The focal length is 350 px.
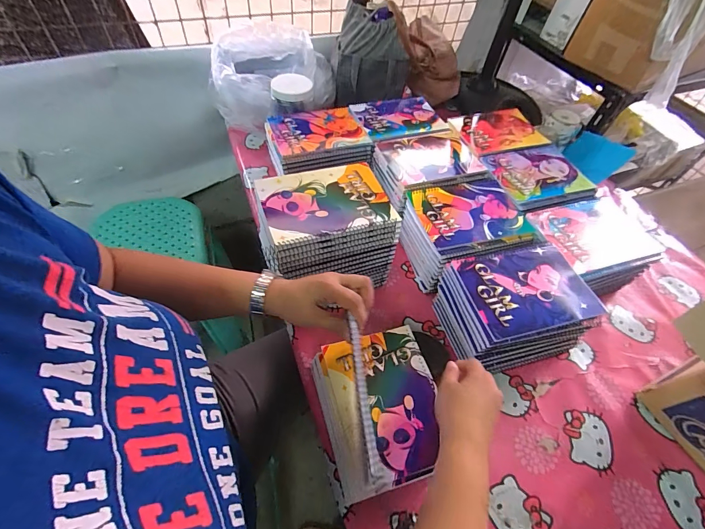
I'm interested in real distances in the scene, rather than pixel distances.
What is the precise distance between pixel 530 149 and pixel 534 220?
0.231 metres

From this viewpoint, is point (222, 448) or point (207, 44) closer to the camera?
point (222, 448)

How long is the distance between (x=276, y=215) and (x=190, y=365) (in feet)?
0.917

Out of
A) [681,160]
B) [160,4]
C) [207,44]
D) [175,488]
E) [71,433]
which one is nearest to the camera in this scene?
[71,433]

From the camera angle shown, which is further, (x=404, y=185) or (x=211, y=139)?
(x=211, y=139)

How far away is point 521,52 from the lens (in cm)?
125.7

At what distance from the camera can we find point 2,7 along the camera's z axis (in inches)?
28.46

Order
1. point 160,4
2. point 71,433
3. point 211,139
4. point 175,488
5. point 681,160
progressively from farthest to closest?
point 681,160, point 211,139, point 160,4, point 175,488, point 71,433

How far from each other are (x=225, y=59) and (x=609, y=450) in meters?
1.081

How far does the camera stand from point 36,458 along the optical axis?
174mm

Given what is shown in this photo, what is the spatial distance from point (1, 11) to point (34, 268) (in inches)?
34.96

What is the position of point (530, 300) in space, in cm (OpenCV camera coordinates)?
(27.6, 5.7, 53.7)

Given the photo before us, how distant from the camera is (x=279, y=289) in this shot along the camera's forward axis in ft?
1.360

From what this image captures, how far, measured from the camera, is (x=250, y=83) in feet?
2.698

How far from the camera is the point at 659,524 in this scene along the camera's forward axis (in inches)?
18.20

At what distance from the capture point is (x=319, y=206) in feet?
1.810

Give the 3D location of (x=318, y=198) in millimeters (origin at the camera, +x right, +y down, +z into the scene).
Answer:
(-56, -106, 561)

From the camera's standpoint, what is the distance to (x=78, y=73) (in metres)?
0.821

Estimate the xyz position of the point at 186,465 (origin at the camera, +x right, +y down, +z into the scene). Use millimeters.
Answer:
(-121, 146, 247)

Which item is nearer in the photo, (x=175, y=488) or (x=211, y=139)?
(x=175, y=488)

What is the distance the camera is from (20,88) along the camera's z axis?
0.790 m

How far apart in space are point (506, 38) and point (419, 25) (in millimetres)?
282

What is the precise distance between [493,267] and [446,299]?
9.4cm
